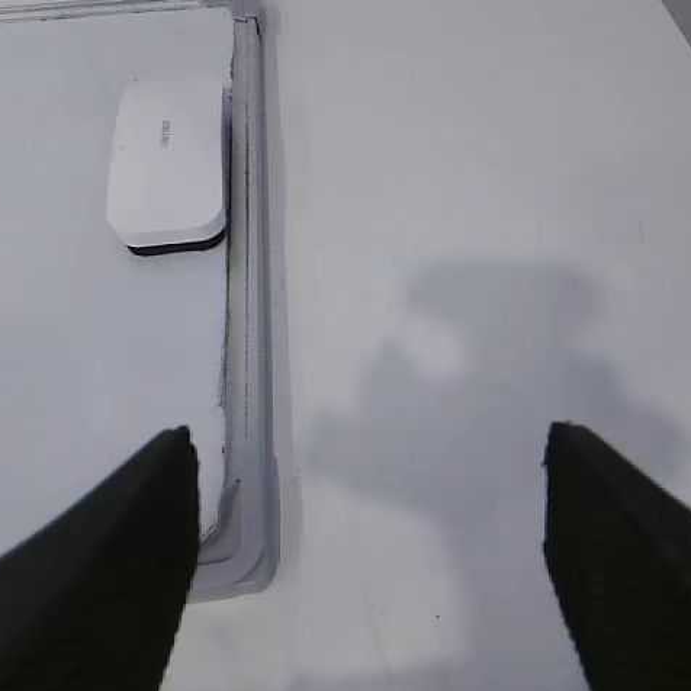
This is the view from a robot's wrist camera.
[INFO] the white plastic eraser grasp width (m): 0.062
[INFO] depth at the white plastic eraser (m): 0.385
